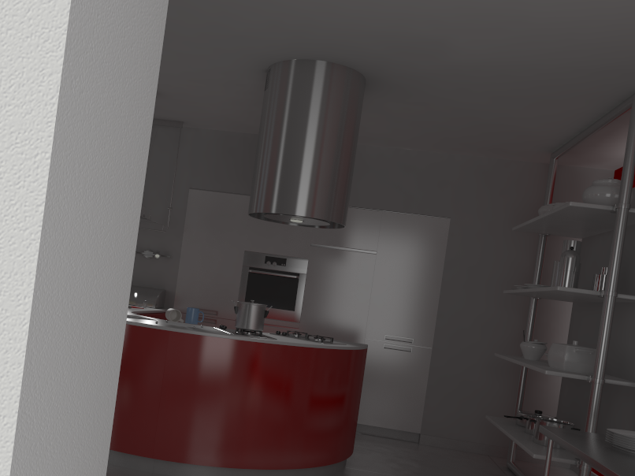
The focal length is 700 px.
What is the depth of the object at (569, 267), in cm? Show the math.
Edge pixels: (570, 247), (565, 287)
Physical size ≈ 25.6 cm
Apparent size = √((570 − 565)² + (287 − 247)²) = 40 px
Distance from the camera = focal length × physical size / apparent size = 700 × 25.6 / 40 = 448.0 cm
